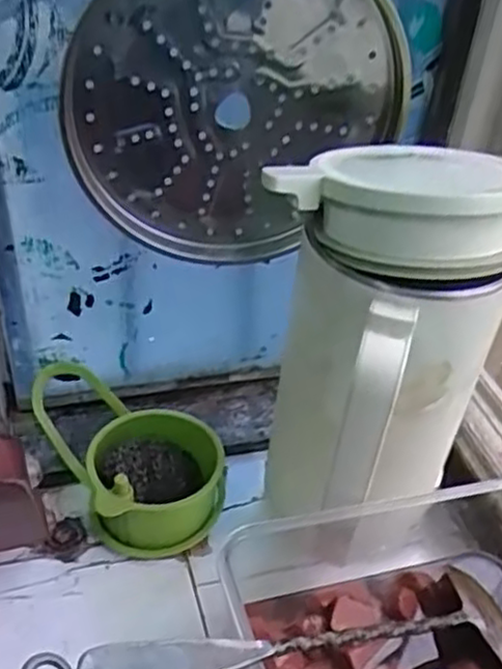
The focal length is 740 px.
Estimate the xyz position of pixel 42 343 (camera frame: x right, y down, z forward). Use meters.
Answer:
(-0.176, 0.008, 0.618)

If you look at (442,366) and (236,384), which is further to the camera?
(236,384)

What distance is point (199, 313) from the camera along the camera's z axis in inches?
25.30

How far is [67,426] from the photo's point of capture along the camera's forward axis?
2.148 feet

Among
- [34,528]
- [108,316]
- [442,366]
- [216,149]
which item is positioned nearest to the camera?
[442,366]

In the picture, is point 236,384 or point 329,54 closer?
point 329,54

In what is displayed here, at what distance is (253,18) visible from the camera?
0.50 meters

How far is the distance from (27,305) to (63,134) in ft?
0.48

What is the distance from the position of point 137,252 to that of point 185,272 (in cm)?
4.2

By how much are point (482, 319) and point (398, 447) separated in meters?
0.11

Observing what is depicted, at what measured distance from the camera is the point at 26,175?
1.727 feet

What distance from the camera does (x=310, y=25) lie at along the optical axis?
0.49 m

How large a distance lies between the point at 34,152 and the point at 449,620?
0.41m

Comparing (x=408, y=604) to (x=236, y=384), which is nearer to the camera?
(x=408, y=604)

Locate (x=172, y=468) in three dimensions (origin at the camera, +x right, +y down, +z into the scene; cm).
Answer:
(-6.2, 10.6, 58.0)

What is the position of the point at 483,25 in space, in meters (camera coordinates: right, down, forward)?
(0.157, -0.208, 0.525)

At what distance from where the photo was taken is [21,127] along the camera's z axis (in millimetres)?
503

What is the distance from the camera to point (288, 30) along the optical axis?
492mm

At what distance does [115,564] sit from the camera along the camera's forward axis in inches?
21.90

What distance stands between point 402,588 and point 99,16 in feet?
1.35

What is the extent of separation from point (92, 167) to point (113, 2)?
114 mm

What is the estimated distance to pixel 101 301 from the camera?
0.61m

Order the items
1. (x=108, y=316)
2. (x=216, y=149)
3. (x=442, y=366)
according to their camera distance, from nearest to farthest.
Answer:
(x=442, y=366)
(x=216, y=149)
(x=108, y=316)
